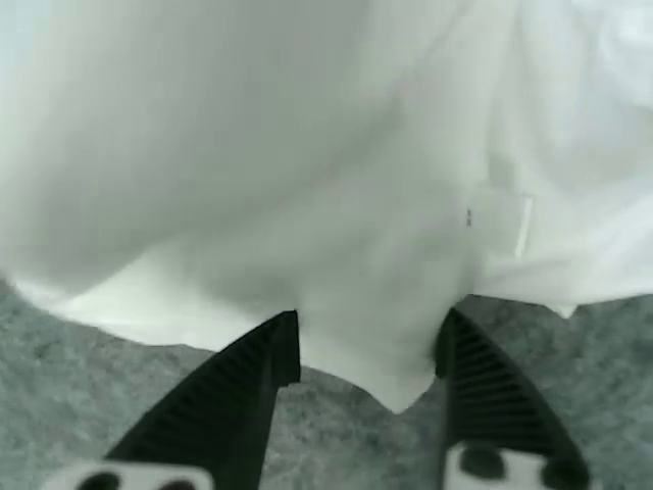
straight-line distance the small sewn label at (499, 219) to the surface at (165, 129) - 105 millimetres
straight-line distance the surface at (239, 68) to the surface at (523, 149) - 85 millimetres
straight-line distance the surface at (622, 114) to the surface at (307, 111) - 88 millimetres
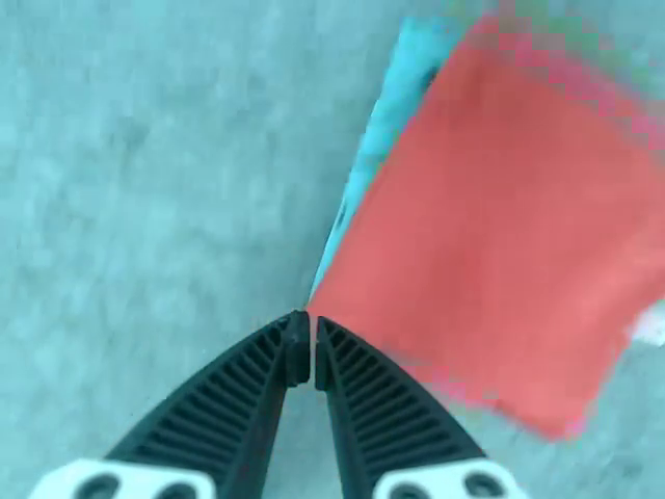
straight-line distance the surface at (194, 385) to the folded red shirt at (498, 240) - 174 millimetres
straight-line distance the surface at (67, 160) to the surface at (59, 467) - 174 millimetres
straight-line distance the surface at (17, 451) to the surface at (599, 436) - 346 millimetres
